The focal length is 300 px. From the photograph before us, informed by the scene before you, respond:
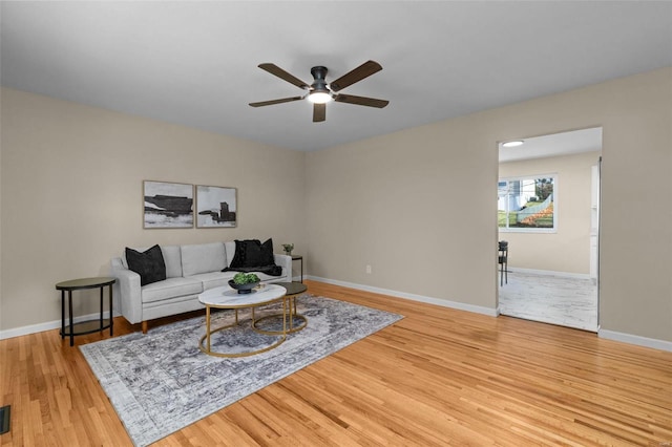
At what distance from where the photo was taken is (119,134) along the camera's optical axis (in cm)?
400

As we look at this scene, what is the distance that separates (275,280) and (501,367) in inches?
127

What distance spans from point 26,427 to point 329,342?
2.23m

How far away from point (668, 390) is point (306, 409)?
270cm

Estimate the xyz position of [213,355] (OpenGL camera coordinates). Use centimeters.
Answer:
(-115, -124, -280)

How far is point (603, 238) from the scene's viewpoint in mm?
3248

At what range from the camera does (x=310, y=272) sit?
6.44 m

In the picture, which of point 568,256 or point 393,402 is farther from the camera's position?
point 568,256

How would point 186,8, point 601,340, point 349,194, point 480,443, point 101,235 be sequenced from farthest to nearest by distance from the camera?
1. point 349,194
2. point 101,235
3. point 601,340
4. point 186,8
5. point 480,443

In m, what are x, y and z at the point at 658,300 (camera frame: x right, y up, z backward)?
(3.21, -0.77, -2.96)

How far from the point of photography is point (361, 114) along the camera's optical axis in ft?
13.7

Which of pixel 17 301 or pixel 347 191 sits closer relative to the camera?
pixel 17 301

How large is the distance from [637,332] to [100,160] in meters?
6.50

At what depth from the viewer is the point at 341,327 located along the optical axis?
11.5ft

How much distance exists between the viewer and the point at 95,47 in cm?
246

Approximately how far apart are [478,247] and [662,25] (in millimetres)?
2668

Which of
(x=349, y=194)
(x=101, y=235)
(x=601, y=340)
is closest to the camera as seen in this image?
(x=601, y=340)

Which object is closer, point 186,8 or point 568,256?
point 186,8

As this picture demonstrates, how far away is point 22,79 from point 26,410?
314cm

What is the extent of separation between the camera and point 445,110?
4.01m

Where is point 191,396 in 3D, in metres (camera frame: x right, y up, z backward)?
(-1.05, -1.26, -2.17)

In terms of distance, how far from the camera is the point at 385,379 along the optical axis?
2.41 metres

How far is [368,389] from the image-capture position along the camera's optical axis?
7.41 feet
